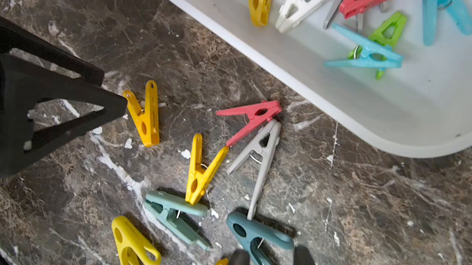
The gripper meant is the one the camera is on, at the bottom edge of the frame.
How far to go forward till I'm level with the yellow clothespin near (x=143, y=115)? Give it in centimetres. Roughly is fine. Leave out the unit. 15
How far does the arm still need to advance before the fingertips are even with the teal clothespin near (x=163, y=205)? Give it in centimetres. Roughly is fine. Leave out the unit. 10
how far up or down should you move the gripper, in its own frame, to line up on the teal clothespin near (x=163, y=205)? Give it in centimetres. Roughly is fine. 8 down
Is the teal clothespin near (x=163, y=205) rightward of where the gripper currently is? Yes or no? no
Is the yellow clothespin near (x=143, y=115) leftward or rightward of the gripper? left
